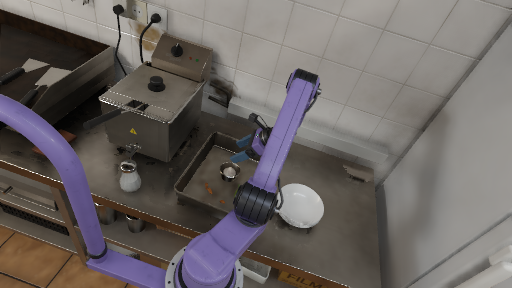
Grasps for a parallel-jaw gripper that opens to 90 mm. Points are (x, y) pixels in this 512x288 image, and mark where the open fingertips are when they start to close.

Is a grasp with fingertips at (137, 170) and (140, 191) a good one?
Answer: No

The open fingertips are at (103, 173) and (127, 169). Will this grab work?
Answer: No

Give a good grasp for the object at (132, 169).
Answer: [[117, 172], [140, 169]]

